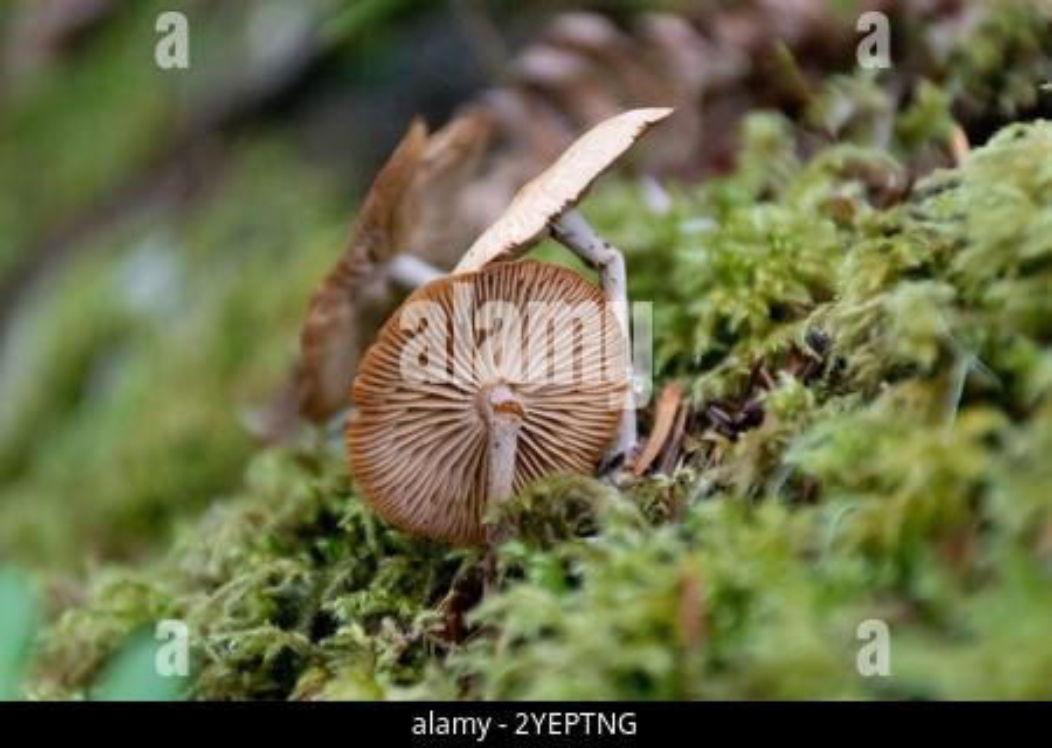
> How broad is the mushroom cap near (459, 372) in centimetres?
2.8 centimeters
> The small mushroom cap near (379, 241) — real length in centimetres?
3.7 centimeters
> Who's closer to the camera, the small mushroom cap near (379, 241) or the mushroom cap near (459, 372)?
the mushroom cap
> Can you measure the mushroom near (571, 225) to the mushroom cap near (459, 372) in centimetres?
1.9 centimeters
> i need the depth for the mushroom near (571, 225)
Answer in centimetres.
18.6 centimeters
